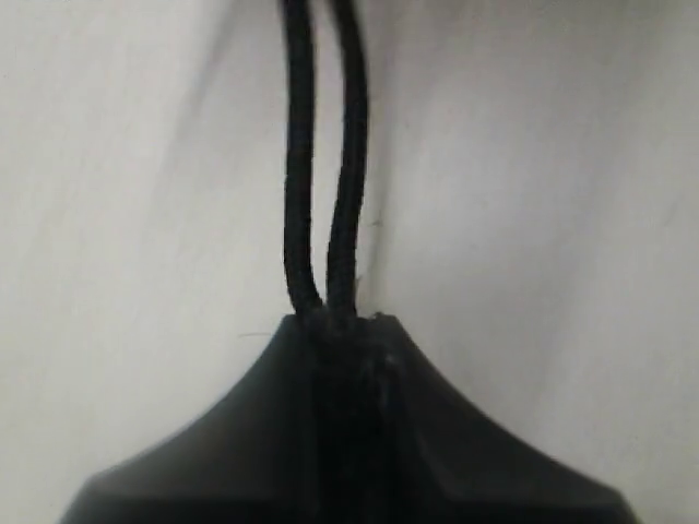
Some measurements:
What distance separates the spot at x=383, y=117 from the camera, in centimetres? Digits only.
21.4
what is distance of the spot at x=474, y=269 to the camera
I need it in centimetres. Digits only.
20.1
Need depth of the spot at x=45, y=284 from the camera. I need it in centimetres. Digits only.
23.5
